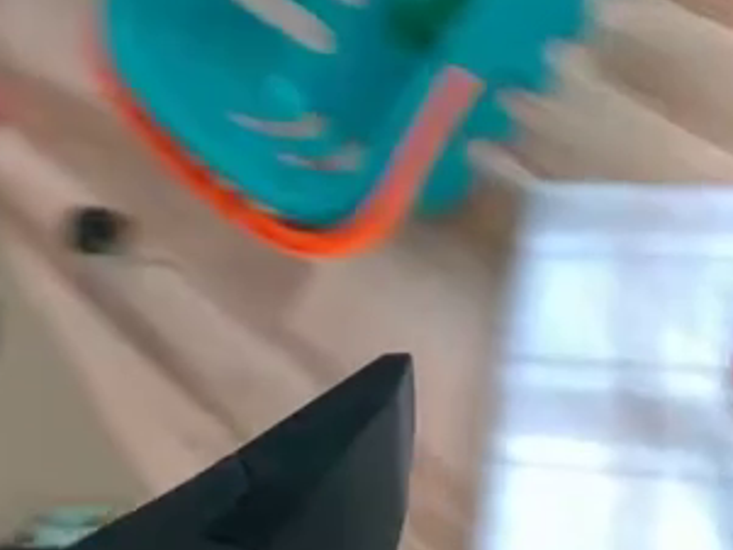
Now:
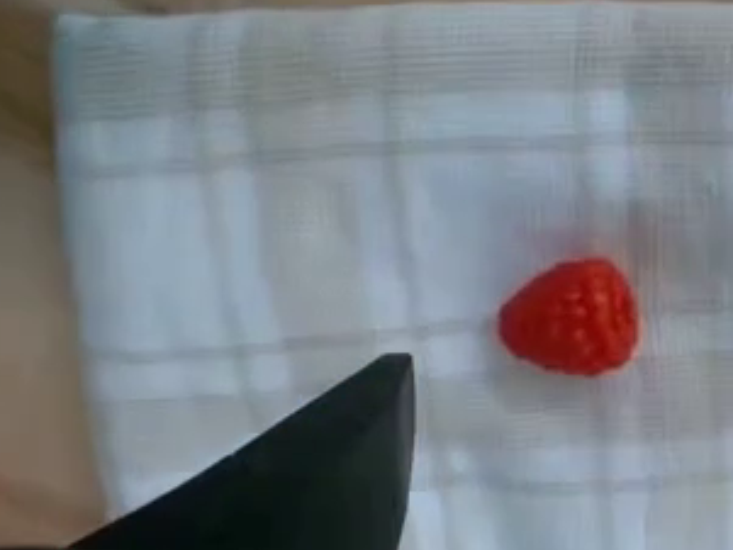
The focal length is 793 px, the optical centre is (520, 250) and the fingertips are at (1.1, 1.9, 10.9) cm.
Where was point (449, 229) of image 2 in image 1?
[717, 312]
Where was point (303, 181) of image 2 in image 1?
[640, 277]
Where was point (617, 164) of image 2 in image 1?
out of view
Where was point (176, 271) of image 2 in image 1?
[562, 316]
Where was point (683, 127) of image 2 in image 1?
out of view
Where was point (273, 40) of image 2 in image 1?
[634, 200]
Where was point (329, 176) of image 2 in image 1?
[654, 275]
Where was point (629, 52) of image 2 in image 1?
out of view
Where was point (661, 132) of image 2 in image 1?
out of view
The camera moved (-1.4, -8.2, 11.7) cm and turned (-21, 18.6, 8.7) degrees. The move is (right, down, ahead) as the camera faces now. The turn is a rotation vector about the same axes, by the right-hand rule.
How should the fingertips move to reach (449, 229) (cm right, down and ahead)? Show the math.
Same point in image 1: (717, 312)
Lens distortion: small
Without the rotation = (717, 312) rotated by (21, -18.6, -8.7) degrees = (441, 4)
Disparity in y = 4 - 229 = -225 px
Pixels from centre = 4 - 250 = -246 px
Depth = (focal length · move down - pixels from centre · move ahead) / disparity = (793 · (-8.2) - (-246) · 11.7) / (-225) = (-6502.6 - (-2878.2)) / (-225) = -3624.4 / (-225) = 16.1 cm
Right of the camera = (x - centre x) · depth / focal length = (449 - 520) · 16.1 / 793 = -1.4 cm
Down from the camera = (y - centre y) · depth / focal length = (229 - 250) · 16.1 / 793 = -0.4 cm
Offset = (right, down, depth) - fingertips = (-1.4, -0.4, 16.1) - (1.1, 1.9, 10.9) = (-2.5, -2.3, 5.2) cm
Between the fingers? no
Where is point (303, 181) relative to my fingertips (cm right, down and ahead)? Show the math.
Same point in image 1: (640, 277)
Lens distortion: small
Without the rotation = (640, 277) rotated by (21, -18.6, -8.7) degrees = (357, -25)
Disparity in y = -25 - 181 = -206 px
Pixels from centre = -25 - 250 = -275 px
Depth = (focal length · move down - pixels from centre · move ahead) / disparity = (793 · (-8.2) - (-275) · 11.7) / (-206) = (-6502.6 - (-3217.5)) / (-206) = -3285.1 / (-206) = 15.9 cm
Right of the camera = (x - centre x) · depth / focal length = (303 - 520) · 15.9 / 793 = -4.4 cm
Down from the camera = (y - centre y) · depth / focal length = (181 - 250) · 15.9 / 793 = -1.4 cm
Offset = (right, down, depth) - fingertips = (-4.4, -1.4, 15.9) - (1.1, 1.9, 10.9) = (-5.5, -3.3, 5.0) cm
Between the fingers? no
